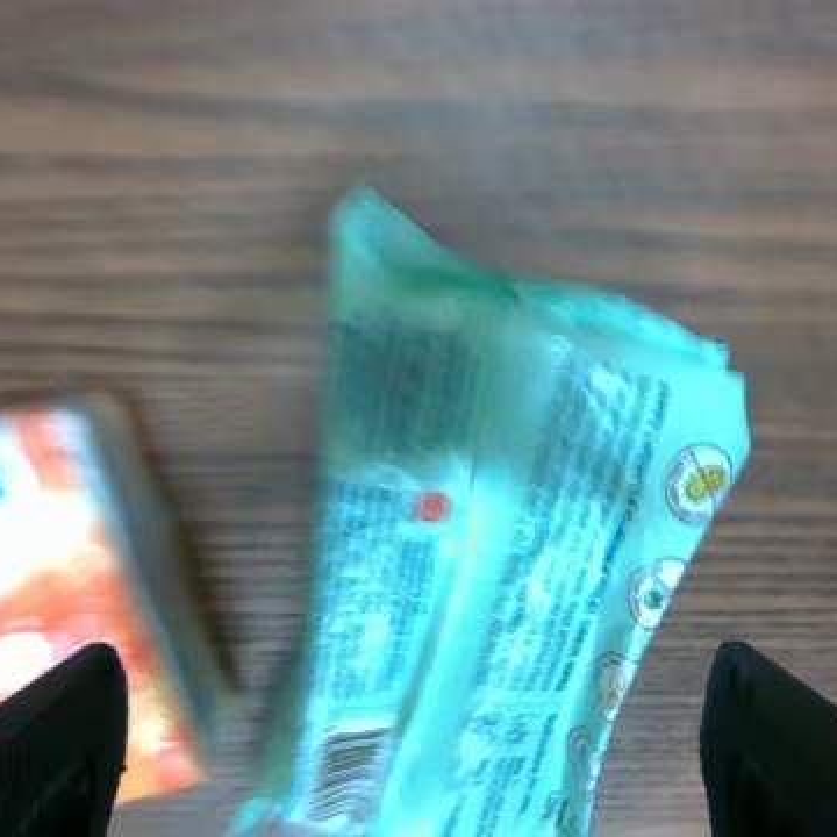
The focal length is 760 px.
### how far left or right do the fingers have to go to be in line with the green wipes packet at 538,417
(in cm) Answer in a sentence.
Measured left/right from the fingertips, the green wipes packet at 538,417 sits 2.2 cm right.

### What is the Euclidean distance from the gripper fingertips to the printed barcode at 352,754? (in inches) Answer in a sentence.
Measured from the fingertips, the printed barcode at 352,754 is 2.1 in away.

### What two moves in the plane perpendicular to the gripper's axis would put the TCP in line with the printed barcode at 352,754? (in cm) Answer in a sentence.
Aligning the claw with the printed barcode at 352,754 in the end effector's frame takes 0.9 cm left and 4.4 cm down.

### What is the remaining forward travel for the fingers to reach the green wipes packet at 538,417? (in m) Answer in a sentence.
Measured along the approach axis, the fingertips are short of the green wipes packet at 538,417 by 0.039 m.

